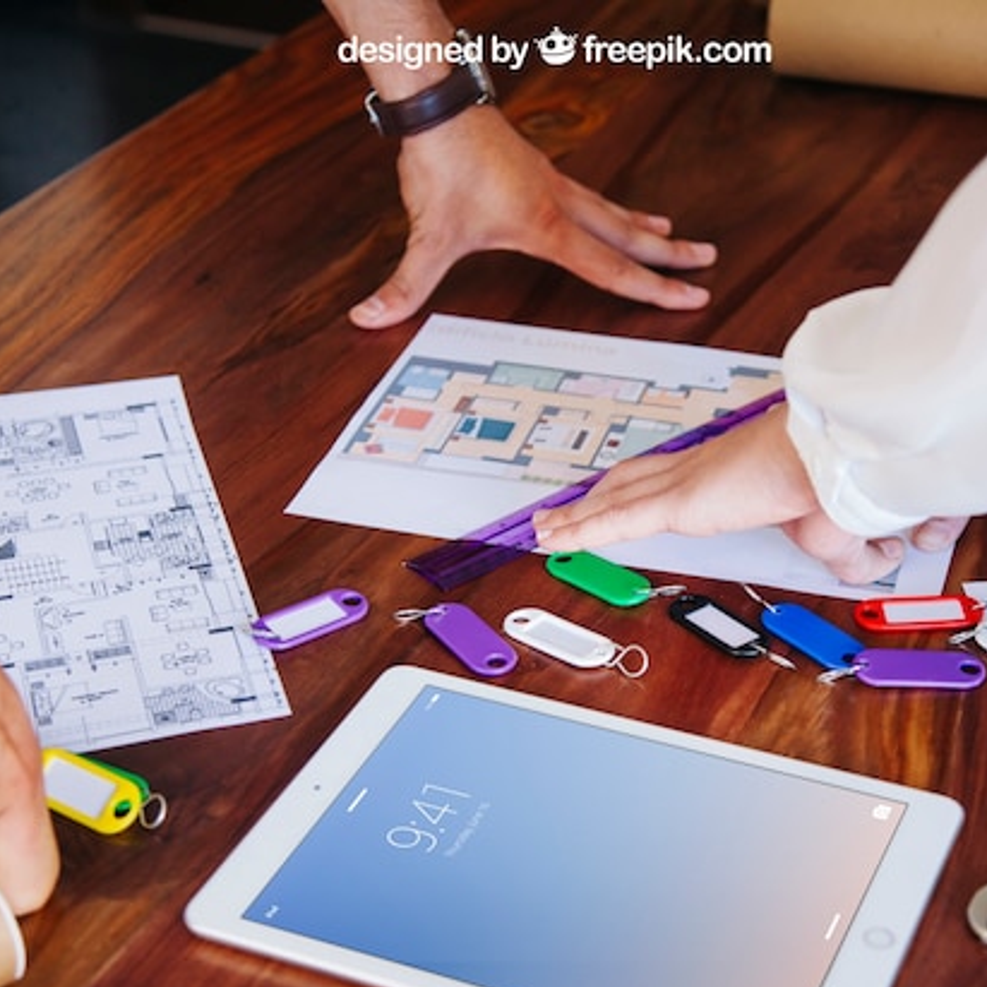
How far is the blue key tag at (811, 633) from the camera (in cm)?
99.7
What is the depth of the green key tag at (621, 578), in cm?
105.1
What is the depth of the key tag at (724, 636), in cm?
100.8
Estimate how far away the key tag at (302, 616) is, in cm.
101.6
